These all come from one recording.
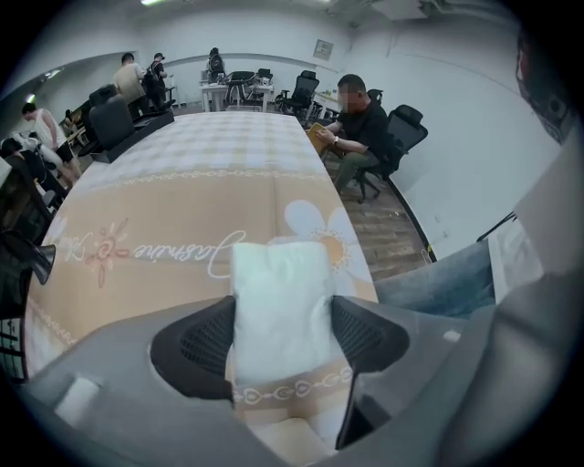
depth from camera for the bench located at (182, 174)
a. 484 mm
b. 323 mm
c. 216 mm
c
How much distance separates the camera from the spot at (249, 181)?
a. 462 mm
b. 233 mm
b
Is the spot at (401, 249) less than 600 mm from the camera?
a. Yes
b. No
b
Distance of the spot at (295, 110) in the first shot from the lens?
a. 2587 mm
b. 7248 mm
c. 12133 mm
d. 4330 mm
a
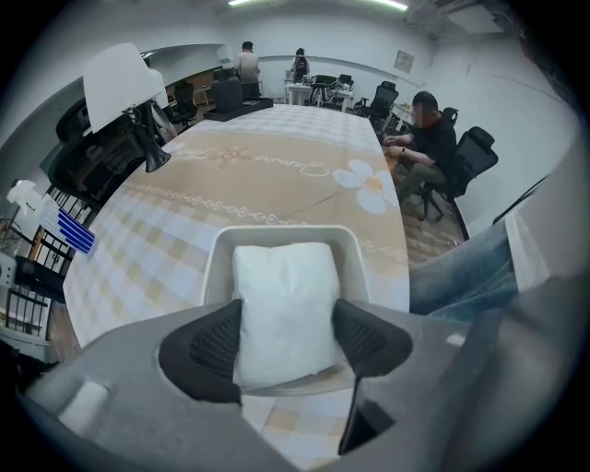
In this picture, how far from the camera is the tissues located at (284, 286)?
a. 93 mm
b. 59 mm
a
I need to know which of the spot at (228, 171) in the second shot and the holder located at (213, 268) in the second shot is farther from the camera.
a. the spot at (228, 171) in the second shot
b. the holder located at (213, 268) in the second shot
a
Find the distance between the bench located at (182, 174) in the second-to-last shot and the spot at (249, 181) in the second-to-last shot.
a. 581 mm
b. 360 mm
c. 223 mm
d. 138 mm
d
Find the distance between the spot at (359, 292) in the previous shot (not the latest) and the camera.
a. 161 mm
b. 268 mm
a
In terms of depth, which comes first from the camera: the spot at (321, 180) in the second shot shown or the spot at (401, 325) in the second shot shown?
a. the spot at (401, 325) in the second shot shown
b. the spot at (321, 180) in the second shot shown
a
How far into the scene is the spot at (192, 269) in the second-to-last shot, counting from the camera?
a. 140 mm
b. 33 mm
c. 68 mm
a
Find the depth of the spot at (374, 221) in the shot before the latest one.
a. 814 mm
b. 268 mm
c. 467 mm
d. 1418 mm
d
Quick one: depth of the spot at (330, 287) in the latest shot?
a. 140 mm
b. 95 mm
b
